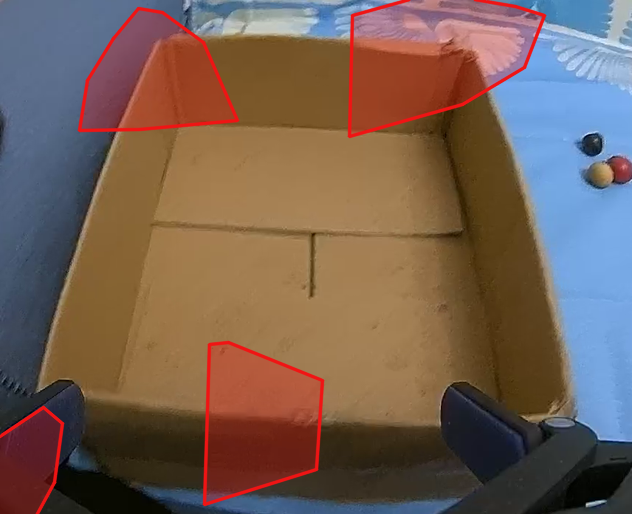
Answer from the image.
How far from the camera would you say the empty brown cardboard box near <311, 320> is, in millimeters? 401
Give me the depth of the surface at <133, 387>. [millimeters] 358
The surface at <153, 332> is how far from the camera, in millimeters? 386
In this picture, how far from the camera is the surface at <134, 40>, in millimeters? 480
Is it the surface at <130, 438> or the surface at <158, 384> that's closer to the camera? surface at <130, 438>
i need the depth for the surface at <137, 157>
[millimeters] 406
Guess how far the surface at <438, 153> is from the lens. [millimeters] 511
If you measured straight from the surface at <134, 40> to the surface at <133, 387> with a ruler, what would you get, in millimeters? 328
